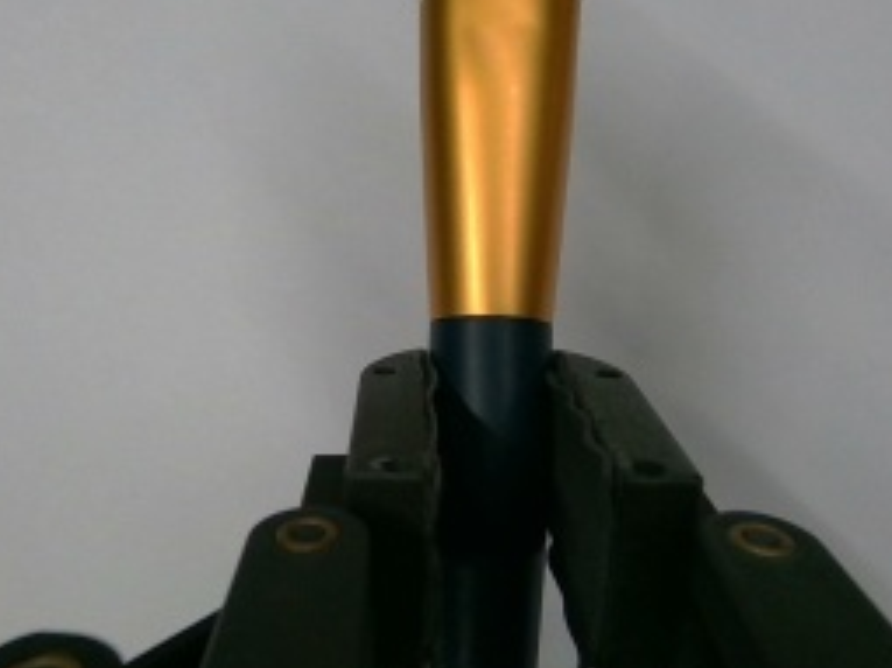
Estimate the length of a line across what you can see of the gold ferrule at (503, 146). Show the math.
Physical size ≈ 1.7 cm
Opposite edges: (424, 144), (567, 149)
Apparent size = √((567 - 424)² + (149 - 144)²) = 143 px
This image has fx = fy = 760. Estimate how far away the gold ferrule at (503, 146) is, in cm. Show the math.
Distance = focal length × physical size / apparent size = 760 × 1.7 / 143 = 9.0 cm
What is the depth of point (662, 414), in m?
0.158
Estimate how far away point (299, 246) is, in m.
0.176
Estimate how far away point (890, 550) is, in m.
0.147
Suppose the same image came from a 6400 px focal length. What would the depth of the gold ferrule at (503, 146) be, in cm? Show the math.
Distance = focal length × physical size / apparent size = 6400 × 1.7 / 143 = 76.1 cm
